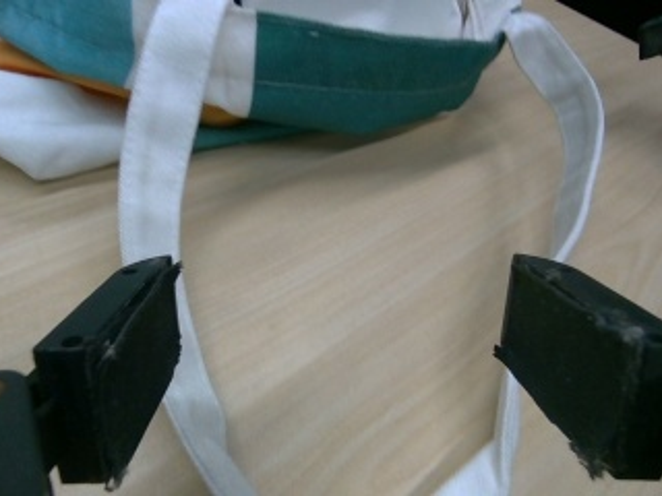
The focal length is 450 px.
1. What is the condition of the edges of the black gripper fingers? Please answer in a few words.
Worn, scuffed and ragged
2. How far does the camera sit from the point at (307, 280)?
19 cm
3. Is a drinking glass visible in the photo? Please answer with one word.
No
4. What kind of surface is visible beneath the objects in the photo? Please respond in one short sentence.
The surface is light-coloured and has the appearance of wood.
